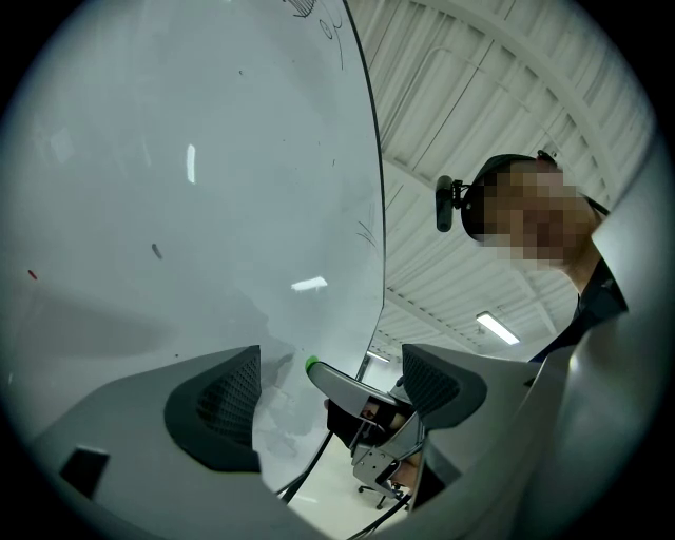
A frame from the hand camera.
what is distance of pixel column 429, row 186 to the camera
123.0 centimeters
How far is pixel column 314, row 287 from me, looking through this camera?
20.8 centimeters
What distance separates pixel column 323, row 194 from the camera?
18.6 centimeters
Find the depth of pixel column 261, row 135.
9.5 centimeters
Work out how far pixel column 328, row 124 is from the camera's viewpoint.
16.1 centimeters
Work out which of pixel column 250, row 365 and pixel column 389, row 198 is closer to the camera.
pixel column 250, row 365
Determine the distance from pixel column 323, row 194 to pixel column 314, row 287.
12.0 centimeters
